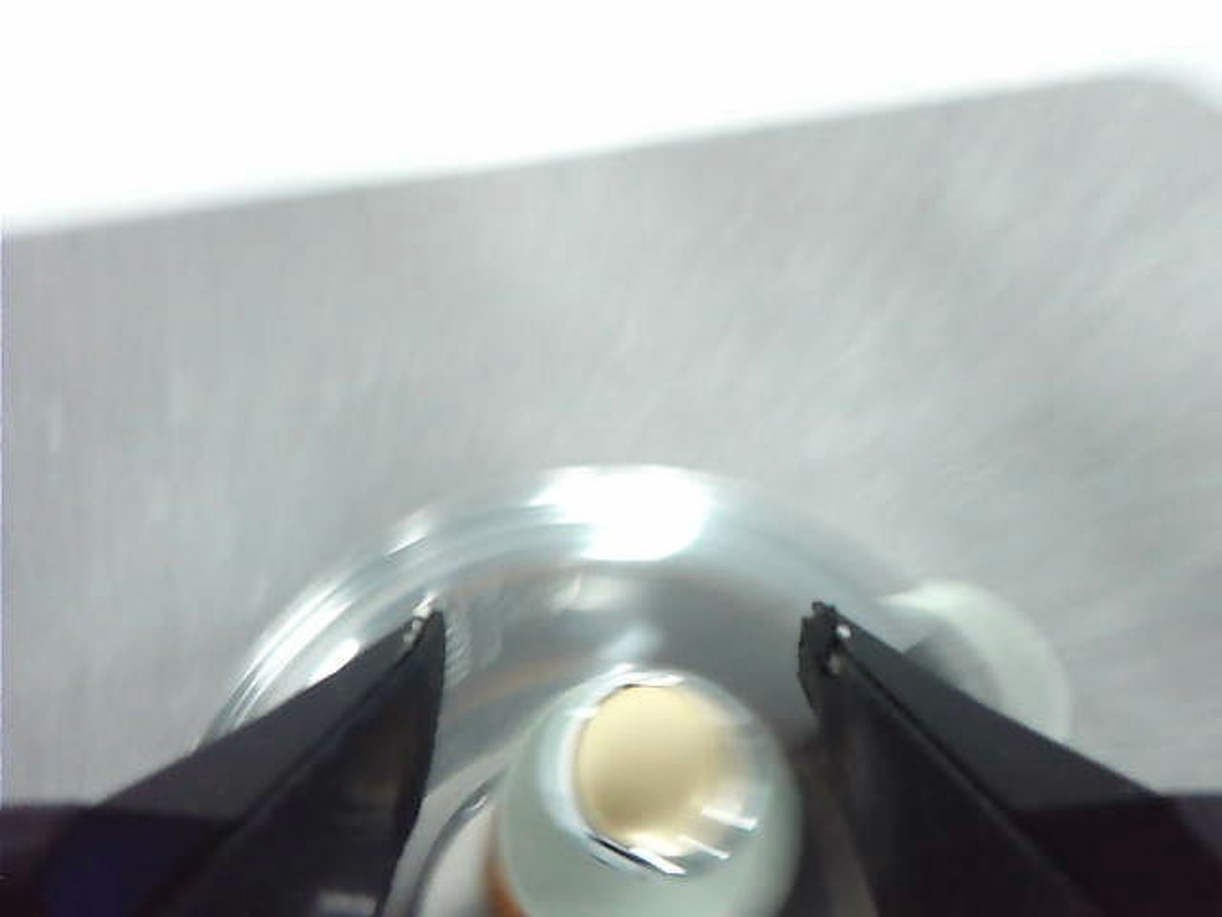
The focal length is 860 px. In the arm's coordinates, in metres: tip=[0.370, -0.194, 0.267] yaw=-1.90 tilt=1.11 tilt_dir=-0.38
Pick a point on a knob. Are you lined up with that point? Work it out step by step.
Knob: at (650, 767)
Spot straight below the gripper: (601, 800)
Error right in the image ≈ 0.009 m
Error up in the image ≈ 0.006 m
Image right, in the arm's axes = (cos(yaw), sin(yaw)) = (cos(-1.90), sin(-1.90)) = (-0.323, -0.946)
Image up, in the arm's axes = (-sin(yaw), cos(yaw)) = (0.946, -0.323)
Move = error right × image right + error up × image up = 0.009 × (-0.323, -0.946) + 0.006 × (0.946, -0.323) = (0.003, -0.010) m
Target = tip + move = (0.370, -0.194) + (0.003, -0.010) = (0.373, -0.204) m
Length of the move = √(0.003² + (-0.010)²) = 0.010 m
Lined up (within 0.02 m)? 0.010 < 0.02, so yes
